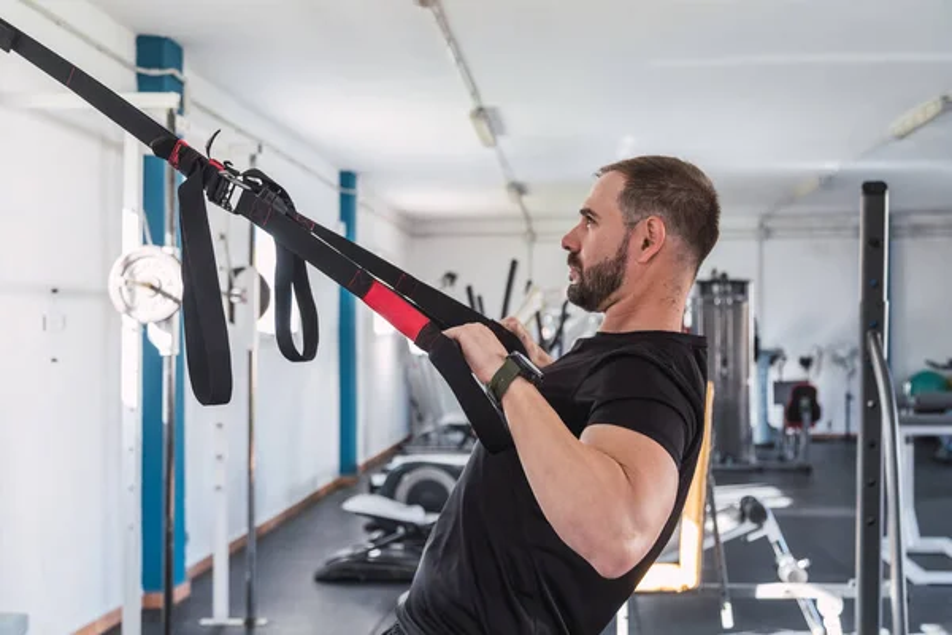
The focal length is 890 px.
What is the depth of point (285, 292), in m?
1.457
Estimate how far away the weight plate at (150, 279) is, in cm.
310.7
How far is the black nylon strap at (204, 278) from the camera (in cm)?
129.9
